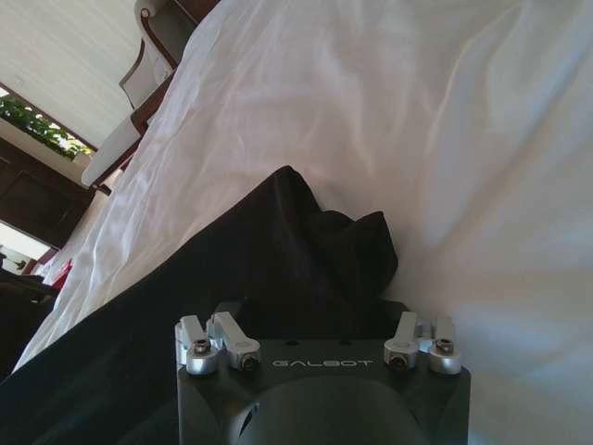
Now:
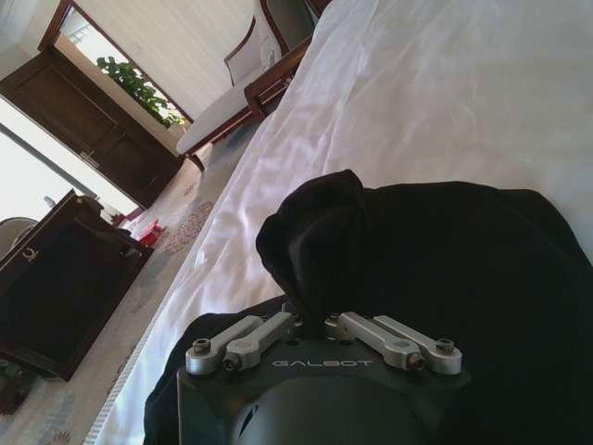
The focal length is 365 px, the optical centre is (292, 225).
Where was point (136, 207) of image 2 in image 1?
[48, 248]
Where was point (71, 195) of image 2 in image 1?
out of view
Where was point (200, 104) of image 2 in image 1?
[102, 131]
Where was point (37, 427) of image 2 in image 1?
out of view
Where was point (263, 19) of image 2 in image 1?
[150, 42]
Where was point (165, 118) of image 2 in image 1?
[67, 149]
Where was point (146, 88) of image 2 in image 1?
[40, 120]
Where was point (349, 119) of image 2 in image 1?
[172, 152]
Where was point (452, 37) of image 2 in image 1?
[250, 71]
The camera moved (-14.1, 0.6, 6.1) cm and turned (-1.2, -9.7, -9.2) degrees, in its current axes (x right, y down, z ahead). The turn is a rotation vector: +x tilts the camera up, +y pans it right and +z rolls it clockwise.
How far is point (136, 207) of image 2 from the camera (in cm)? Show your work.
In image 1: (48, 248)
Lens distortion: small
Without the rotation = (48, 248) rotated by (1.2, 9.7, 9.2) degrees = (129, 208)
Disparity in x = 129 - 136 = -7 px, too small to triangulate
Estimated depth ≈ 461.2 cm
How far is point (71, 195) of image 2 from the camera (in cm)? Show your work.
In image 1: out of view, so can't triangulate
Estimated depth ≈ 285.4 cm
